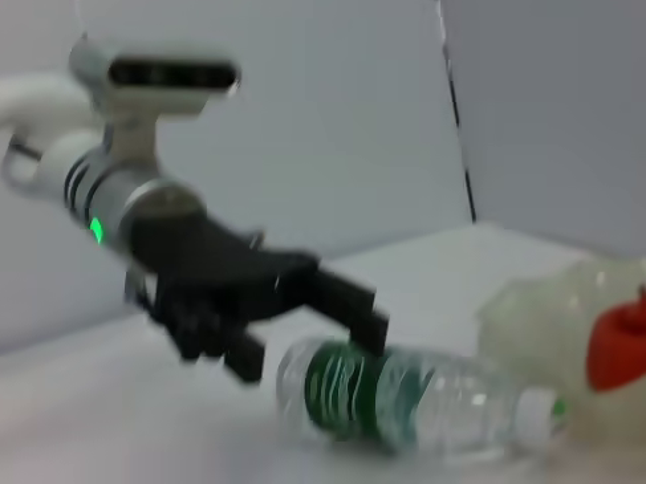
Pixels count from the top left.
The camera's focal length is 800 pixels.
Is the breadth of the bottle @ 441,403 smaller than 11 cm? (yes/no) Yes
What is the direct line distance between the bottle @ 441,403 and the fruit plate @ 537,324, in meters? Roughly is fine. Approximately 0.14 m
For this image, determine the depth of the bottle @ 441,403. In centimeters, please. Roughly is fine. Approximately 46 cm
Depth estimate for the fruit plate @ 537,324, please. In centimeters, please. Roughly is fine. Approximately 56 cm
